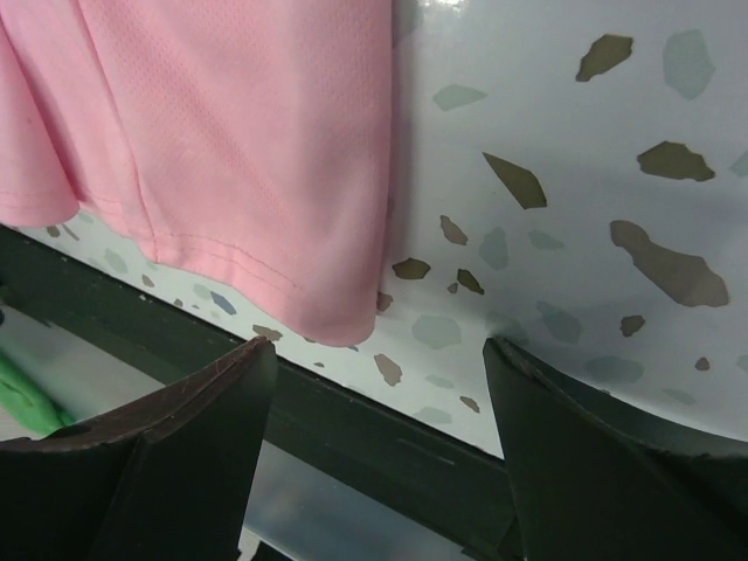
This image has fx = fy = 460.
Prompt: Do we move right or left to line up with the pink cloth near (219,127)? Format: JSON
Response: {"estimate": "left"}

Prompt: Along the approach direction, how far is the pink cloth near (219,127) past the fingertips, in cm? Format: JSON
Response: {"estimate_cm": 3.9}

